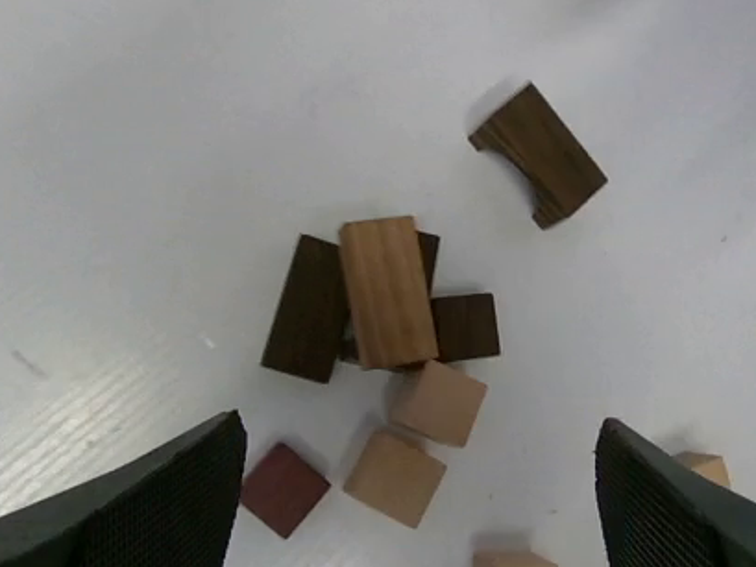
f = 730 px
Operator: How far ahead of your fingertips is the long tan block, counting only the way the gripper faces? A rough figure will do.
Robot: 5 inches
Operator: What distance is the reddish cube from the camera at? A rough figure will do.
Robot: 12 inches
